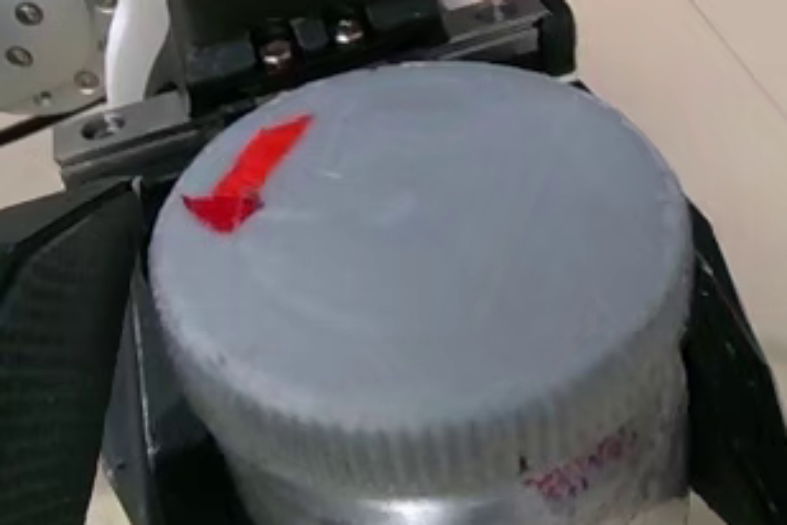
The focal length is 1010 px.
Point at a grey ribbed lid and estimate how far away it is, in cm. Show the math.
Position in the image: (446, 304)
Edge pixels: (154, 277), (686, 277)
Span in pixels = 686 − 154 = 532 px
Real span ≈ 4.4 cm
Distance from the camera = focal length × real span ÷ span in pixels = 1010 × 4.4 ÷ 532 = 8.4 cm
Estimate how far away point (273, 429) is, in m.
0.074
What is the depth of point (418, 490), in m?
0.073
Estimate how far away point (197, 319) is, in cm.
8.0
